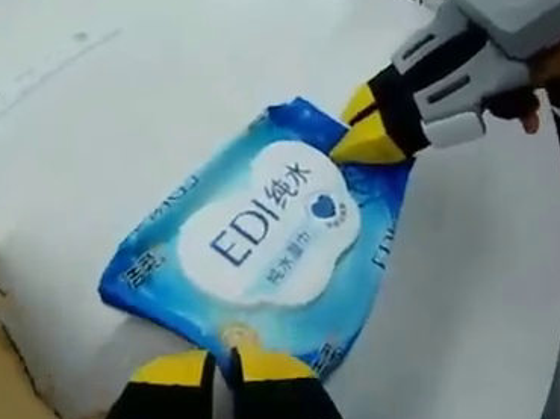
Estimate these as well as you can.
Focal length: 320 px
Input: what is distance of the spot at x=252, y=341 to the camera
Output: 5.2 in
Input: The spot at x=450, y=316 is how far from the camera?
Output: 7.5 in
Input: Report the depth value at the spot at x=335, y=77.
Output: 11.4 in
Input: Which is closer to where the photo was taken from, the spot at x=18, y=23 or the spot at x=93, y=247?
Output: the spot at x=93, y=247
